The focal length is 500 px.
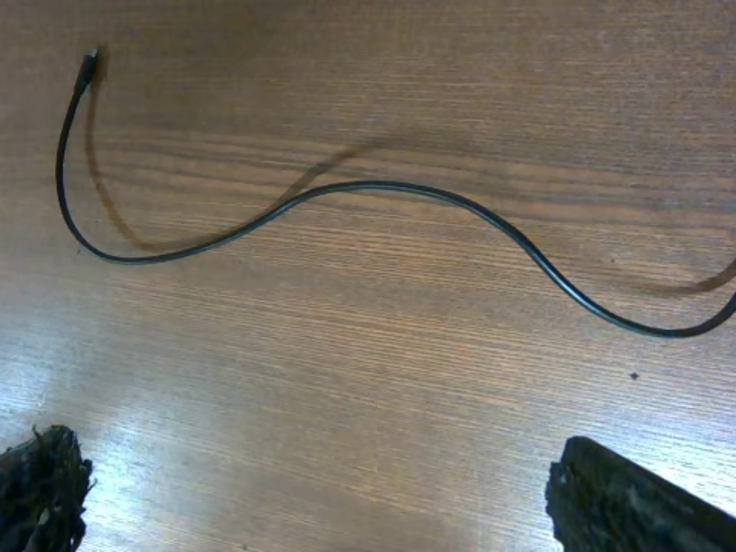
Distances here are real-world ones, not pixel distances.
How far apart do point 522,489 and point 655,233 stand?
15.5cm

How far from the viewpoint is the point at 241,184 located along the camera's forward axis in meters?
0.305

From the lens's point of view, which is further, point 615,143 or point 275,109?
point 275,109

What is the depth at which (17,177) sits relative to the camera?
33.9 centimetres

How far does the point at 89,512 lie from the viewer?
0.350 metres

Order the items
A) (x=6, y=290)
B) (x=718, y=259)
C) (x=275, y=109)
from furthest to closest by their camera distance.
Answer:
1. (x=6, y=290)
2. (x=275, y=109)
3. (x=718, y=259)

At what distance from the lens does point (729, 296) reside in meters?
0.260

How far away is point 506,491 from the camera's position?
0.288m

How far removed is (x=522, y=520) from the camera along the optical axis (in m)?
0.288

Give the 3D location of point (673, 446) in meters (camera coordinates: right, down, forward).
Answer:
(0.157, 0.088, 0.270)

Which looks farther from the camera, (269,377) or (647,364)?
(269,377)

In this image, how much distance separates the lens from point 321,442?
12.14 inches

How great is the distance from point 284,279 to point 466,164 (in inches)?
4.95

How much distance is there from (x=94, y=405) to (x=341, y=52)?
29.2 centimetres

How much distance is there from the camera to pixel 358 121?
11.34 inches

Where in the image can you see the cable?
[453,200]

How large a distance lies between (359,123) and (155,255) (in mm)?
159

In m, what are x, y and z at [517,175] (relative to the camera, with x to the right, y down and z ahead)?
(0.079, -0.054, 0.274)
